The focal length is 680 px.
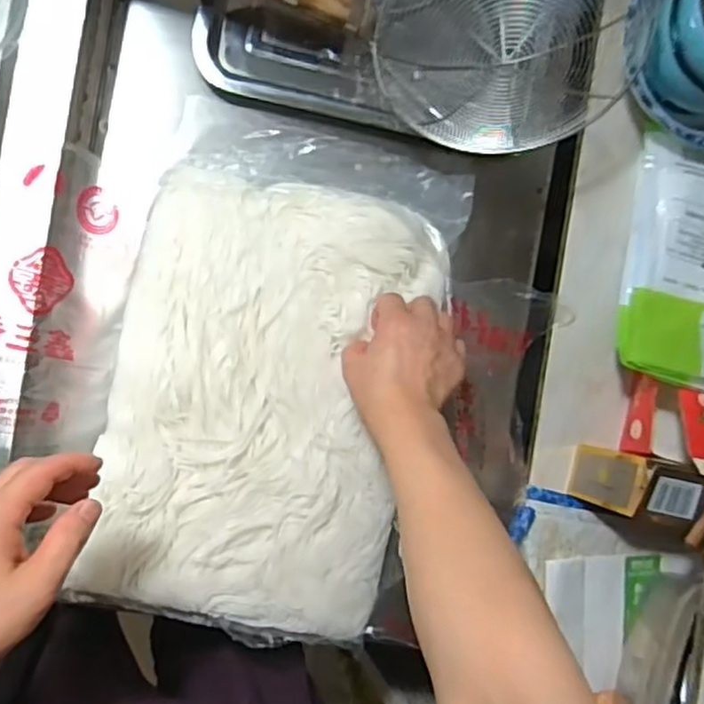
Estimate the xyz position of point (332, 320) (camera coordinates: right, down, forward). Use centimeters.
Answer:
(-2.1, -2.4, 57.4)

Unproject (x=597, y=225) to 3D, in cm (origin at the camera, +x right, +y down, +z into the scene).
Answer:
(21.5, -11.2, 66.0)

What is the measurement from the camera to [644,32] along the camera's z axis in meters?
0.594

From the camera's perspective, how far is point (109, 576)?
20.67 inches

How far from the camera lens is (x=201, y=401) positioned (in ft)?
1.793

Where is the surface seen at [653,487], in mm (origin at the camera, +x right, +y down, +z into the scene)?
(225, 106, 555)

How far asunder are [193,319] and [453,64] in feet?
1.077

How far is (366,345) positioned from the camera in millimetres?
529

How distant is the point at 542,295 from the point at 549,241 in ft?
0.170

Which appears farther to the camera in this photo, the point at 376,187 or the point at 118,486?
the point at 376,187

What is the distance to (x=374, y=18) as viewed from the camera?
23.07 inches

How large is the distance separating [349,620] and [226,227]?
0.345m

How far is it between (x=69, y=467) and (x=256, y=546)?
22.1 centimetres

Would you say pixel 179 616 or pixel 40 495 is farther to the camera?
pixel 179 616

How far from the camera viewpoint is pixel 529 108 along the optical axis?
64.1cm

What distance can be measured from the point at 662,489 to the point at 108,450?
0.434 meters

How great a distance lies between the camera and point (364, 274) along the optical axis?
1.899 ft

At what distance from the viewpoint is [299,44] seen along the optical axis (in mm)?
598

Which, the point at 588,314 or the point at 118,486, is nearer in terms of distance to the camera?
the point at 118,486

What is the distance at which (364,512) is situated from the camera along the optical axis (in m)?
0.580

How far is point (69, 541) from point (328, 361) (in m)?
0.280

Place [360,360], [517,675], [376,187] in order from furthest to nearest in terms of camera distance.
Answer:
[376,187] → [360,360] → [517,675]

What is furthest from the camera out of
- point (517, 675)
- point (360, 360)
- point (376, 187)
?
point (376, 187)
